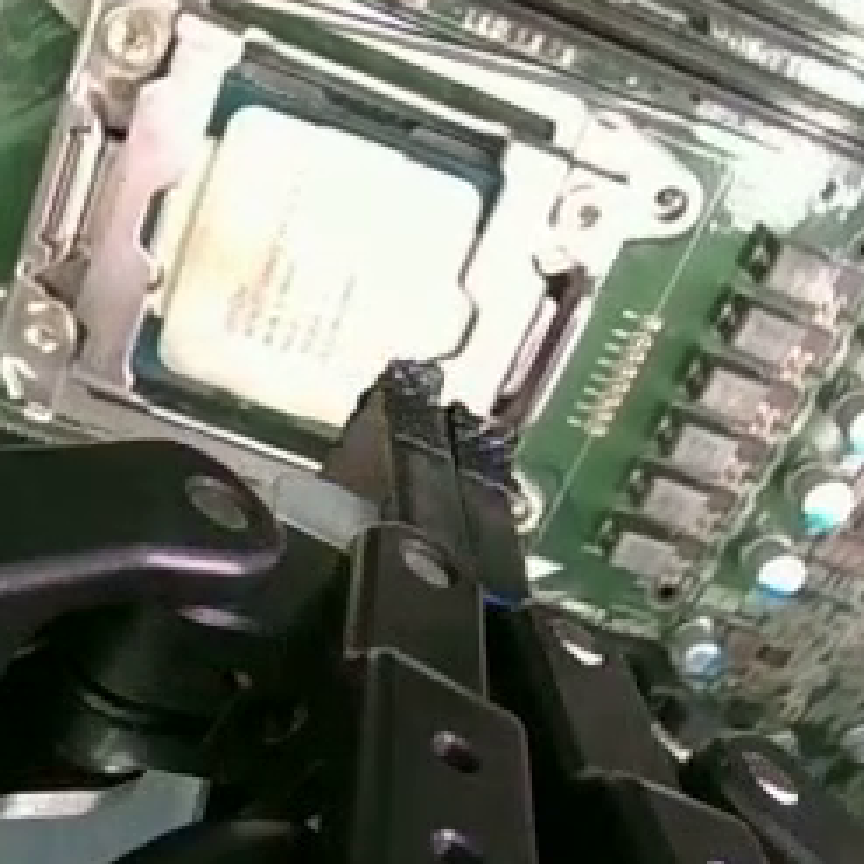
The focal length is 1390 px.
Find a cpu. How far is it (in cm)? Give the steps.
Location: (306, 257)
Endpoints: (263, 407), (361, 138)
Size in the image = sqrt((361 - 263)^2 + (407 - 138)^2) = 286 px
True size ≈ 4.3 cm
Depth = focal length * true size / size in the image = 1390 * 4.3 / 286 = 20.9 cm
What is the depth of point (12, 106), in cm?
20.1
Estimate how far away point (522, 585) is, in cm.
13.2
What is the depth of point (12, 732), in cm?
10.8
